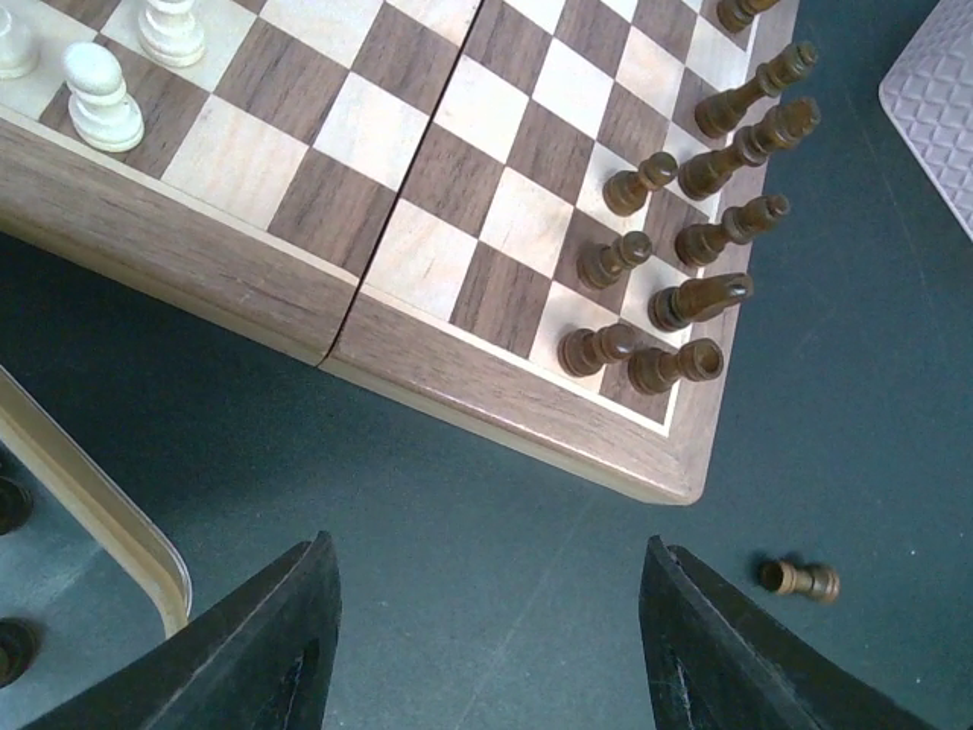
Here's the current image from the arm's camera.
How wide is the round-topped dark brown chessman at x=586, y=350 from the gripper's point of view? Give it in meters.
0.011 m.
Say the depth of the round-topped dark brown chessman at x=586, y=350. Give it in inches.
7.5 in.
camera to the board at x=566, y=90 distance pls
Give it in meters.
0.222 m.
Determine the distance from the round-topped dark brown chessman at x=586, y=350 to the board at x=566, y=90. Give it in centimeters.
10.3 cm.
